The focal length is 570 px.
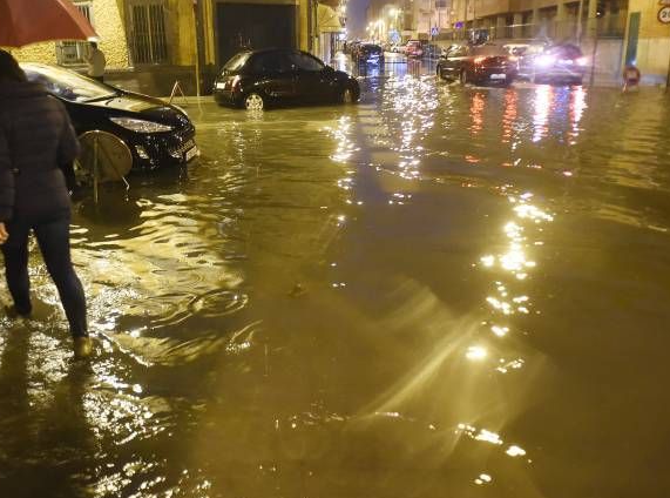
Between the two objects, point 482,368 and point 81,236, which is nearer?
point 482,368

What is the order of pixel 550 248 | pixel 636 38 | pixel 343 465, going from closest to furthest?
pixel 343 465
pixel 550 248
pixel 636 38

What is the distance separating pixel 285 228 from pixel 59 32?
277 centimetres

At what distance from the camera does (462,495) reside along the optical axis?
2569 millimetres

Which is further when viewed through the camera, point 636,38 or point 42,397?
point 636,38

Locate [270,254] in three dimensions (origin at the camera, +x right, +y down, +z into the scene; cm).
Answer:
(-60, 4, 531)

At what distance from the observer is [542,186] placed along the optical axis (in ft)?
24.5

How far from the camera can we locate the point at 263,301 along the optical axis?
4.37m

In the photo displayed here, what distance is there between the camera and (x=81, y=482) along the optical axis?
263cm

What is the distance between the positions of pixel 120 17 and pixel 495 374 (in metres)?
19.6

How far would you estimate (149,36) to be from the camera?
63.3 ft

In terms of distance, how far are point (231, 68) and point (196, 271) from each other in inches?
477

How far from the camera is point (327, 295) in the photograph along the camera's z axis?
14.6ft

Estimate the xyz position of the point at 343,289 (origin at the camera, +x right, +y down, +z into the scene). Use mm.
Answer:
(61, 313, 4553)

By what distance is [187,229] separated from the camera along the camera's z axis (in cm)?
595

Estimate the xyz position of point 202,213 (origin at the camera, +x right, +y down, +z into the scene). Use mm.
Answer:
(-1513, -412, 6494)

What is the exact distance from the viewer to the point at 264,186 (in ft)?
25.1

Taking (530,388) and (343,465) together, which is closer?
(343,465)

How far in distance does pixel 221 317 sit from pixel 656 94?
1960cm

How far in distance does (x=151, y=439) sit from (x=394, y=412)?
125cm

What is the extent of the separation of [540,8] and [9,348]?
43.5 metres

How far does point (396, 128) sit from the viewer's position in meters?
12.4

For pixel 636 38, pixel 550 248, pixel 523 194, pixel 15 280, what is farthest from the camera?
pixel 636 38
